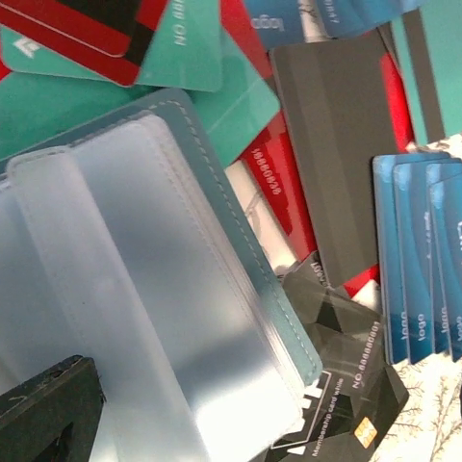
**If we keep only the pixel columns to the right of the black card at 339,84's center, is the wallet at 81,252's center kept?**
No

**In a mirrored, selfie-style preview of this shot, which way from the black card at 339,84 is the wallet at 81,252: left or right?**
Right

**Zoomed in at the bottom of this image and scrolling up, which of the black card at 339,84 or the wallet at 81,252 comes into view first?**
The wallet

